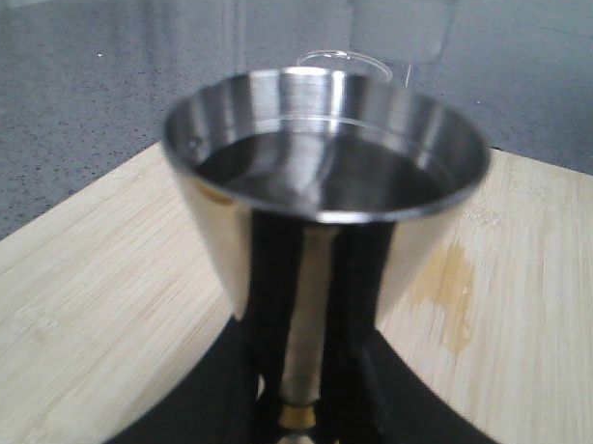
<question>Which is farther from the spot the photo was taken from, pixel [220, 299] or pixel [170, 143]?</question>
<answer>Pixel [220, 299] is more distant.</answer>
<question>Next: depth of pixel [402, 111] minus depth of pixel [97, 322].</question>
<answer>Around -82 mm, I think.</answer>
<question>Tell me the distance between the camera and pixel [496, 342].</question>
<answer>Maybe 192 mm.</answer>
